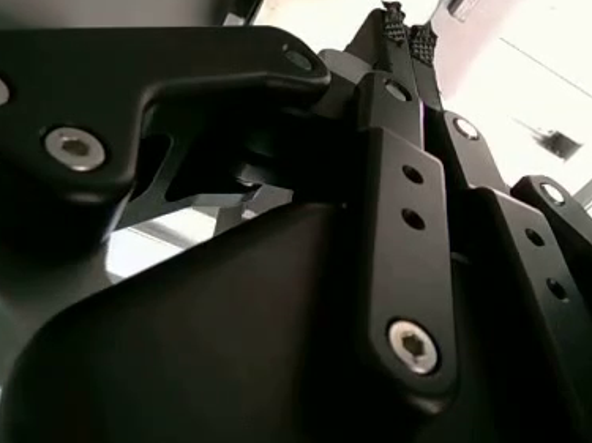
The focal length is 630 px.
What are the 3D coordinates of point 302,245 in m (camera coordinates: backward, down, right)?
(-0.090, 0.003, 0.001)

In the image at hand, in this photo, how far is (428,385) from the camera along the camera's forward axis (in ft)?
0.228

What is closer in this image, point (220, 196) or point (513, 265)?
point (513, 265)

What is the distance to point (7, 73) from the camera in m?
0.082

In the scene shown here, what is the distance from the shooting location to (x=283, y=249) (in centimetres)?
8.8

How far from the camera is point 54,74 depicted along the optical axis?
86 mm

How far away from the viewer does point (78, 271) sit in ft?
0.257

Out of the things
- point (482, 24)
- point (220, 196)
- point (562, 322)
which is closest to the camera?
point (562, 322)

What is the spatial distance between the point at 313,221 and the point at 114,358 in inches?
1.56

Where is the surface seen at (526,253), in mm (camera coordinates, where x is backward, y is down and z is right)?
(-97, 5, 36)

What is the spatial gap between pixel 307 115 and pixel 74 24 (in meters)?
0.113

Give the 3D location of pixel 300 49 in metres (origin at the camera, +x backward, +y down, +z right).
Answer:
(-0.125, -0.035, 0.001)

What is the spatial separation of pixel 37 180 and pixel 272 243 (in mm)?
31

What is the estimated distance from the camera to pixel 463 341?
90 mm

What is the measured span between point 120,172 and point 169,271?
1.4cm

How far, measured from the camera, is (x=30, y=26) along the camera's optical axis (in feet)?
0.654

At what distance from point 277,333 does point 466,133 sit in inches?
3.08

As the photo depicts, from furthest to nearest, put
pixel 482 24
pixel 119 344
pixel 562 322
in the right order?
pixel 482 24
pixel 562 322
pixel 119 344

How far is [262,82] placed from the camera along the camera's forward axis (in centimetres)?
11.1

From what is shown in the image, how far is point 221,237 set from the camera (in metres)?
0.087

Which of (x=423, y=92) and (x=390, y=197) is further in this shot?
(x=423, y=92)

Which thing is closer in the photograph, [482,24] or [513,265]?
[513,265]
